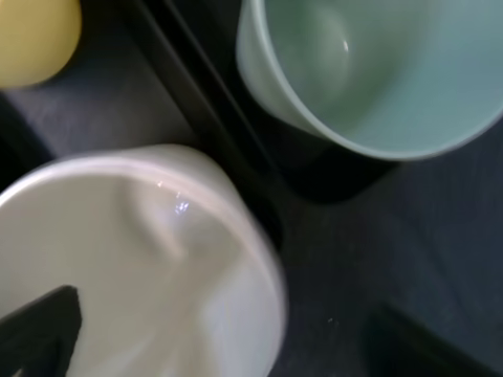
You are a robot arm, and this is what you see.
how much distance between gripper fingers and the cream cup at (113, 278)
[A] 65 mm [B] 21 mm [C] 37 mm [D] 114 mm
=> A
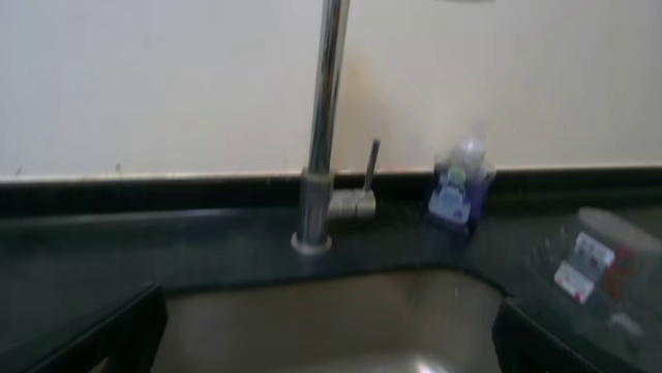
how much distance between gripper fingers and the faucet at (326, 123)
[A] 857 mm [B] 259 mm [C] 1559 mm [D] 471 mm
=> B
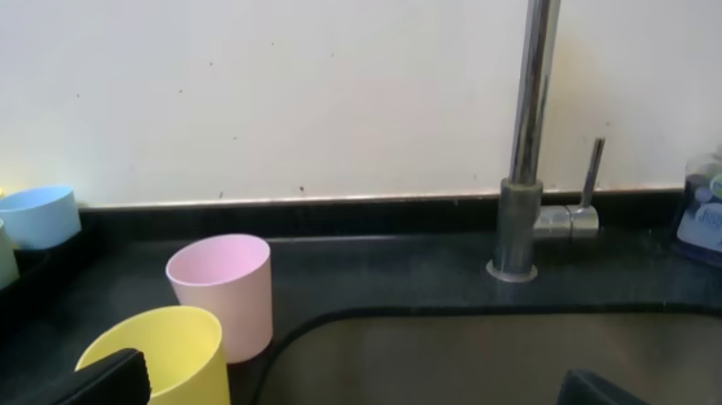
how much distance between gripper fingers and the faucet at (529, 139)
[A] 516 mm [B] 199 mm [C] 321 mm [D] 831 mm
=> C
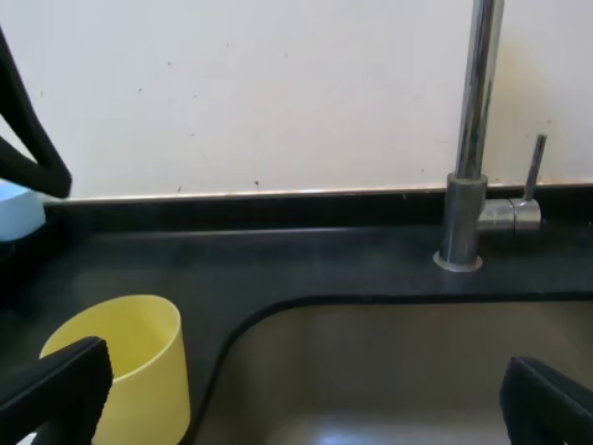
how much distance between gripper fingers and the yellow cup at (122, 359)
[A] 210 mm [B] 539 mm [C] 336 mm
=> A
